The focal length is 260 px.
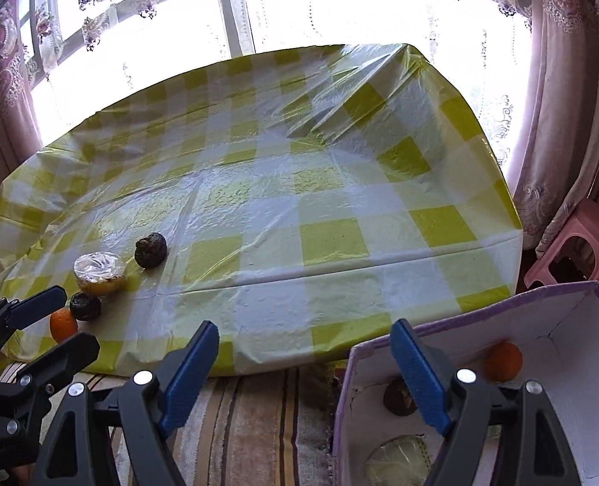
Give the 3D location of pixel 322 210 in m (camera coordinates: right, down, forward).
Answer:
(0.024, -0.034, 0.270)

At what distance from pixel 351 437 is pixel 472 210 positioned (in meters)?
0.263

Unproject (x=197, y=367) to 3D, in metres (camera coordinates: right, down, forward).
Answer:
(-0.039, 0.046, 0.086)

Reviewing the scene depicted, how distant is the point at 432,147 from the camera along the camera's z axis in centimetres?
26.9

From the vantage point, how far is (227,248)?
24.8 cm

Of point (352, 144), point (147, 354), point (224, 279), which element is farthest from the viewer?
point (352, 144)

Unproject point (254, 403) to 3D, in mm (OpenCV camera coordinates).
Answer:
(-32, 113, 158)

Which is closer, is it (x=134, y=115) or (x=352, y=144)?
(x=352, y=144)

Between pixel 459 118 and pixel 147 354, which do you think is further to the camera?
pixel 459 118

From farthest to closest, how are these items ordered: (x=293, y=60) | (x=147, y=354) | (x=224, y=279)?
(x=293, y=60)
(x=224, y=279)
(x=147, y=354)

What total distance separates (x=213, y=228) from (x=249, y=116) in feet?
1.072

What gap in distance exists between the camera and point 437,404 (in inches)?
2.40

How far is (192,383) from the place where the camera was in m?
0.078

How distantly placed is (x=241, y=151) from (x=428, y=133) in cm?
29.6

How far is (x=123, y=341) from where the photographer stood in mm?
183

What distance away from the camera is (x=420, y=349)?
84 millimetres

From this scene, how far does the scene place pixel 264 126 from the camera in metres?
0.471

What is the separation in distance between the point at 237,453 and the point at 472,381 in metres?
0.141

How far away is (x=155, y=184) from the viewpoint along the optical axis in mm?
394

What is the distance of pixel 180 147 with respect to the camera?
0.488 m

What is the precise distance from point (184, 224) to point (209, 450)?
243 millimetres

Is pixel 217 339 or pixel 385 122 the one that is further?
pixel 385 122

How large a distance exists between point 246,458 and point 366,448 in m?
0.106
